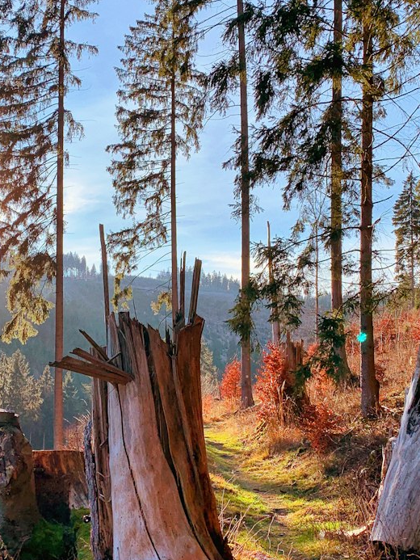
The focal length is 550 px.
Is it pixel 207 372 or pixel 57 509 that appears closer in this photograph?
pixel 57 509

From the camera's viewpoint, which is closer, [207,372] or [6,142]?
[6,142]

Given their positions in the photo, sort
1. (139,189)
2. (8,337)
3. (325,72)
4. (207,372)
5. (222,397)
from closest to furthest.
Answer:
(325,72) < (8,337) < (139,189) < (222,397) < (207,372)

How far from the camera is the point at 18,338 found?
13.9 metres

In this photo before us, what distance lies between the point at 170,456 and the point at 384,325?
18203 millimetres

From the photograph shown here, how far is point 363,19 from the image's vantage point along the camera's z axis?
915cm

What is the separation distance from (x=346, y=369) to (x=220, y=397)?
1821cm

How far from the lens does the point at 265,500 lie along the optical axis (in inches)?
355

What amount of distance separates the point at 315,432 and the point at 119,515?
6.87m

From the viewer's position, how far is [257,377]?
17.6m

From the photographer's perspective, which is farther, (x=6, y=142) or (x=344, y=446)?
(x=6, y=142)

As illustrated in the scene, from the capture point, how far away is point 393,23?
904 cm

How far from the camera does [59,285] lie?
46.3ft

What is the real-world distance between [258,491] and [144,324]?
6876 mm

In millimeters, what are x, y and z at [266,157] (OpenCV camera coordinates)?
(979, -2213, 10112)

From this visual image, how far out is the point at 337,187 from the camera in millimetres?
9974

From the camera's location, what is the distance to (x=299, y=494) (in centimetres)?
911

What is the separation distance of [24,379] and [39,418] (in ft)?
31.2

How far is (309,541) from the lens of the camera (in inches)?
264

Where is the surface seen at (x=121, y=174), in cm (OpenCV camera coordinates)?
(-329, -386, 2004)

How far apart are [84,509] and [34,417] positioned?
60.0m

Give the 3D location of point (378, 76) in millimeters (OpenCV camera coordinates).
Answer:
(2696, -3308, 9319)

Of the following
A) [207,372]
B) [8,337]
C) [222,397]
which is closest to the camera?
[8,337]
